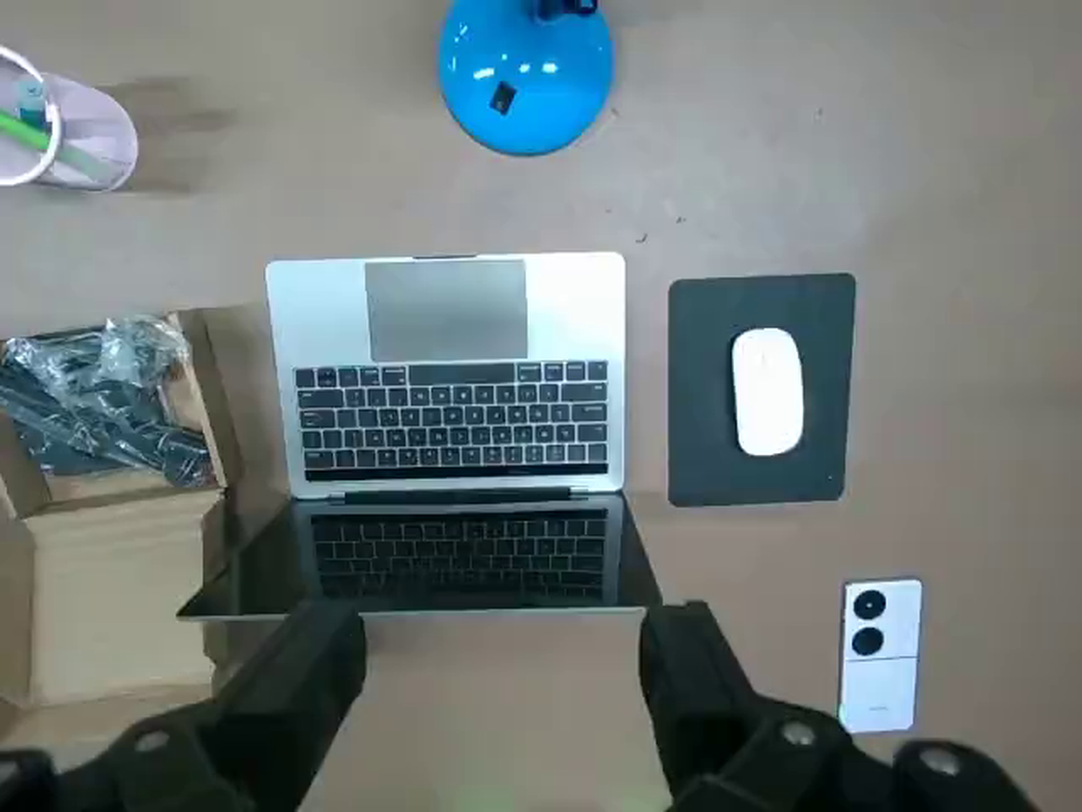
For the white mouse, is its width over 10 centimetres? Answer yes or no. No.
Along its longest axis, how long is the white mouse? 11.2 centimetres.
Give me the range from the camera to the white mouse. 55.8 centimetres from the camera.
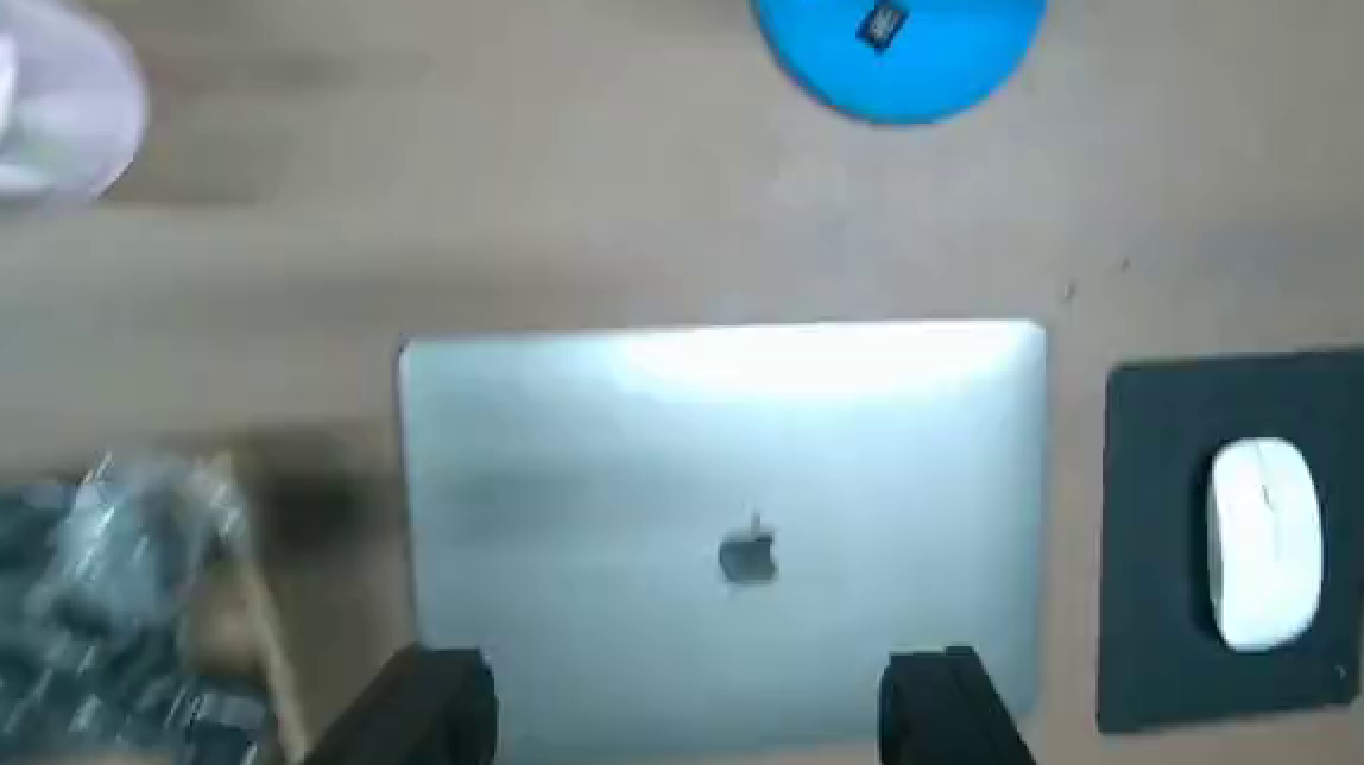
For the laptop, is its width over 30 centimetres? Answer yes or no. No.
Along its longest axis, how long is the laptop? 30.7 centimetres.
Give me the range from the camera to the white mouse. 46.7 centimetres from the camera.
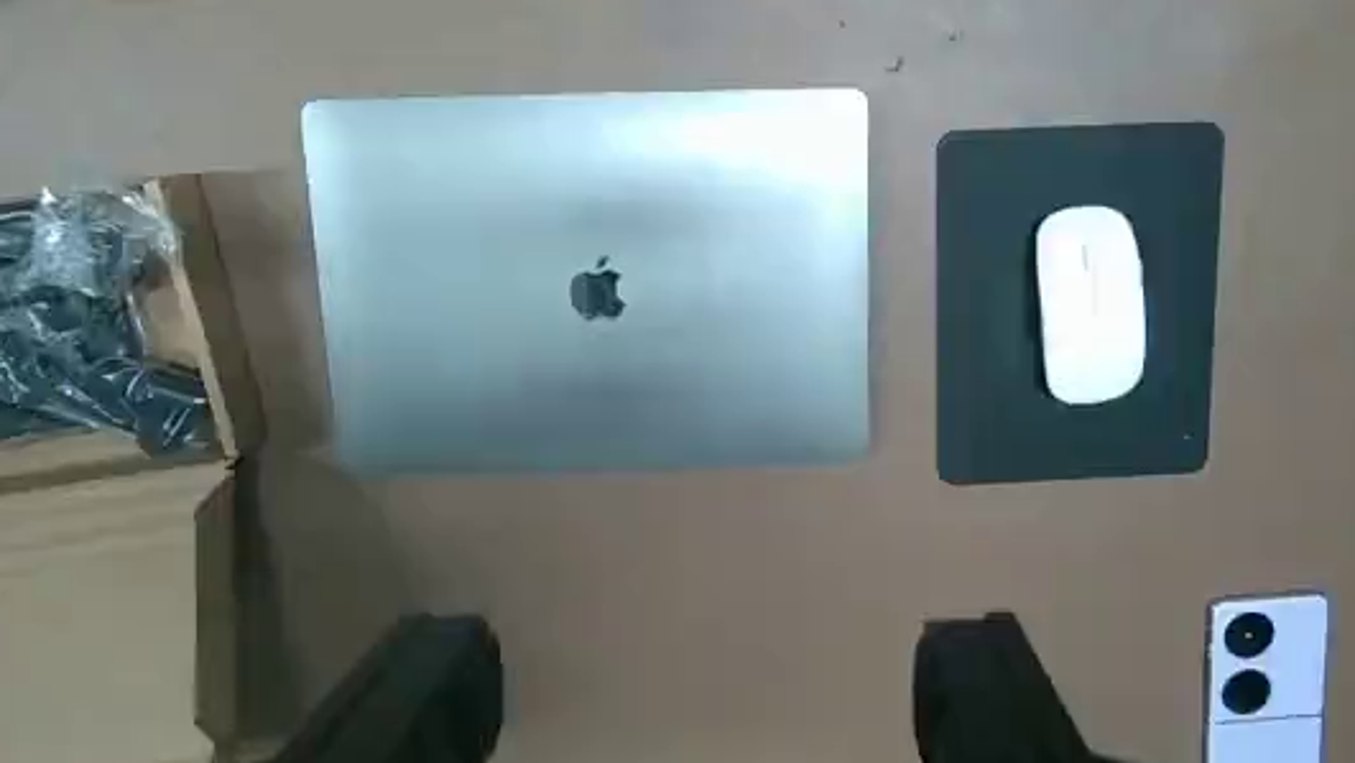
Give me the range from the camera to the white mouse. 54.3 centimetres from the camera.
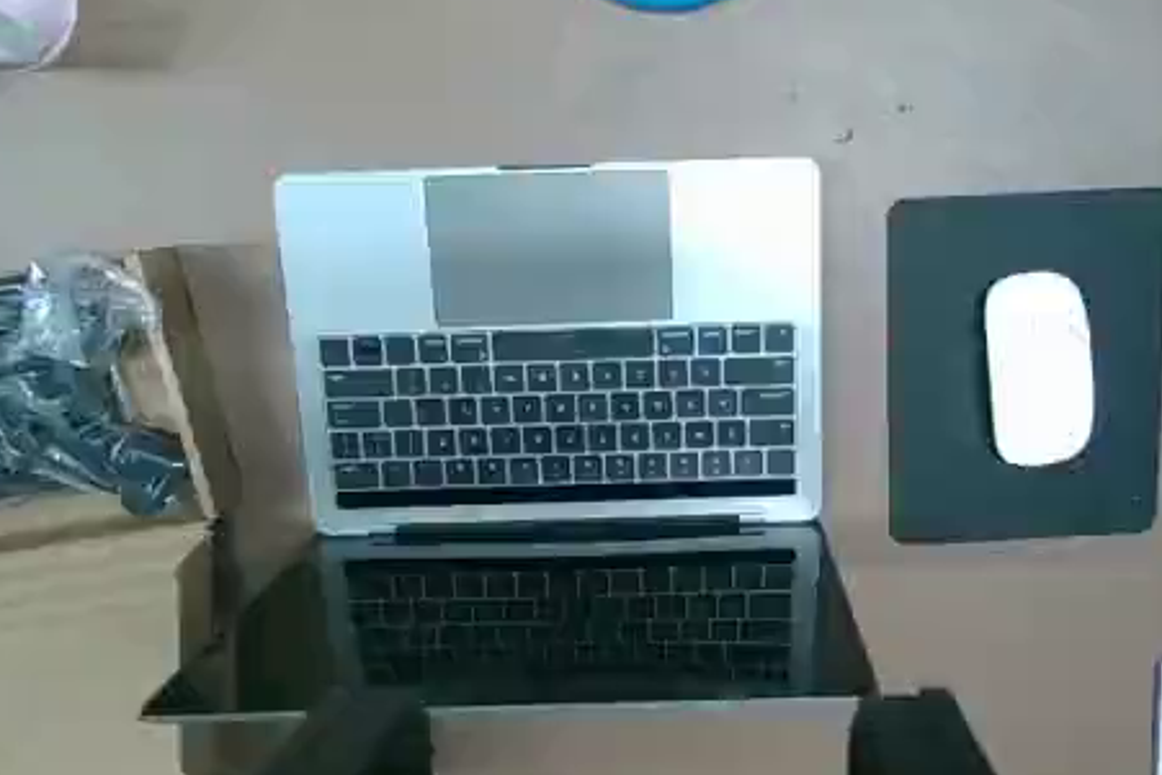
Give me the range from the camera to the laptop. 58.0 centimetres from the camera.
